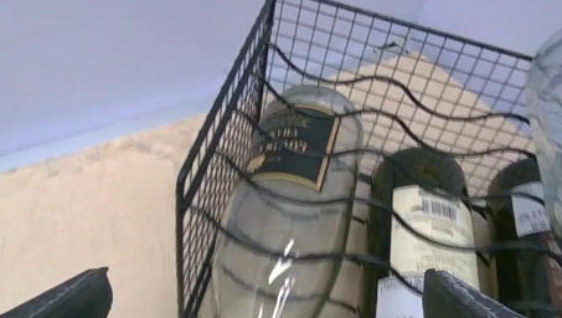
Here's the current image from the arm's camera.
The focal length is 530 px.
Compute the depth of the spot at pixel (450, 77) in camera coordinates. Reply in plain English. In camera coordinates, the spot at pixel (450, 77) has a depth of 63.3 cm.
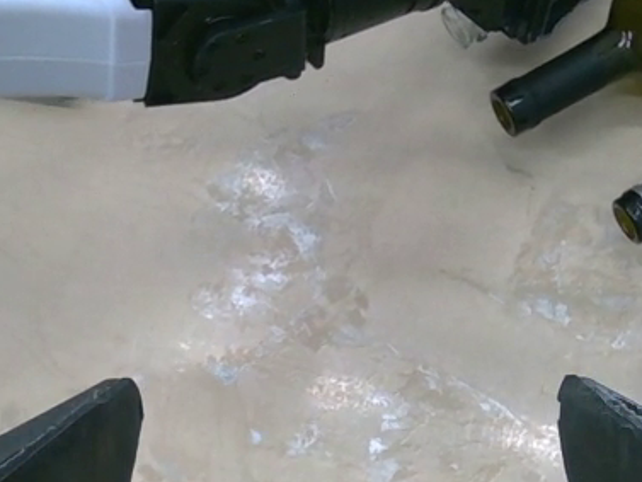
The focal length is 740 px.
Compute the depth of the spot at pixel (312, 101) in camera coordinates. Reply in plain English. In camera coordinates, the spot at pixel (312, 101) has a depth of 53.8 cm.
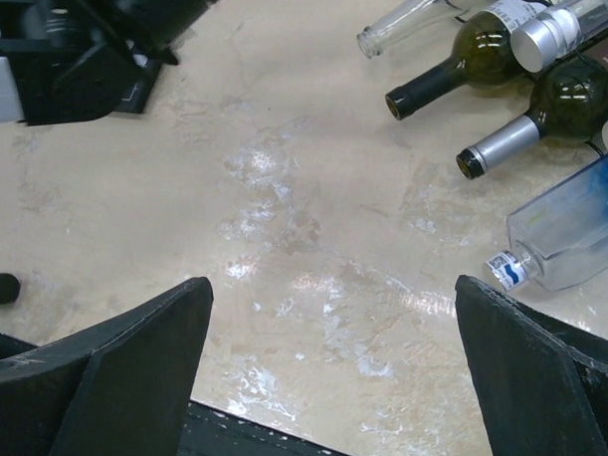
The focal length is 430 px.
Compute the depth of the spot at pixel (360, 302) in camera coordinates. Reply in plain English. In camera coordinates, the spot at pixel (360, 302) has a depth of 42.5 cm.
